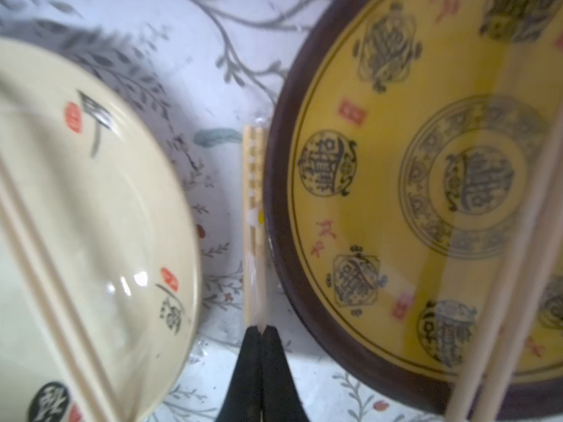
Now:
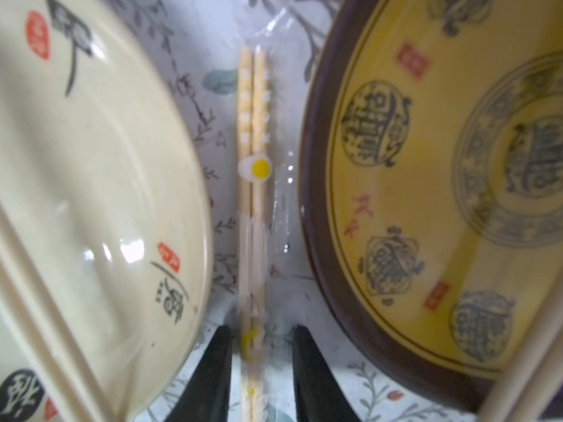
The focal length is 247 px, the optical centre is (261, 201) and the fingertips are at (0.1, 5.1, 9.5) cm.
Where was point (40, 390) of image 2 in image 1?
[66, 400]
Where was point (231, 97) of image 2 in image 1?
[216, 149]
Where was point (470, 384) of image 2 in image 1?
[441, 388]
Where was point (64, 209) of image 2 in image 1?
[89, 245]
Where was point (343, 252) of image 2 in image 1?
[311, 269]
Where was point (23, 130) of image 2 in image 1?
[61, 184]
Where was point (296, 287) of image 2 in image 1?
[278, 302]
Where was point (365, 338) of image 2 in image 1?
[338, 347]
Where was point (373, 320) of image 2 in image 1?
[344, 330]
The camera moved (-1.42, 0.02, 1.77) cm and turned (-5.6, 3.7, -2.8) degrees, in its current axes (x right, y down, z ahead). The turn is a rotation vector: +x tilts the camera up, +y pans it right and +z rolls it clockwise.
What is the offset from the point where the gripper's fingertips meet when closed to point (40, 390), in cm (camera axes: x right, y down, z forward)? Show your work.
In image 1: (66, 400)
Lens distortion: small, but non-square pixels can throw off triangulation
Estimated depth ≈ 9.4 cm
Right of the camera ≈ -8.4 cm
Down from the camera ≈ 6.7 cm
From the fingertips = (right, down, depth) - fingertips = (-8.4, 6.7, 9.4) - (0.1, 5.1, 9.5) = (-8.5, 1.6, -0.1) cm
Is that point where the fingertips would close? no
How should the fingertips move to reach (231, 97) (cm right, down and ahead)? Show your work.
In image 1: (216, 149)
Lens distortion: small
Corrected for the turn = (216, 149) rotated by (5.6, -3.7, 2.8) degrees = (201, 120)
Shift in x = 201 - 231 = -30 px
Pixels from centre = 201 - 261 = -60 px
Depth = (focal length * move right - pixels from centre * move ahead) / shift = (247 * (-1.42) - (-60) * 1.77) / (-30) = (-350.74 - (-106.2)) / (-30) = -244.54 / (-30) = 8.2 cm
Right of the camera ≈ -1.0 cm
Down from the camera ≈ -3.2 cm
From the fingertips = (right, down, depth) - fingertips = (-1.0, -3.2, 8.2) - (0.1, 5.1, 9.5) = (-1.1, -8.3, -1.3) cm
Is that point where the fingertips would close? no
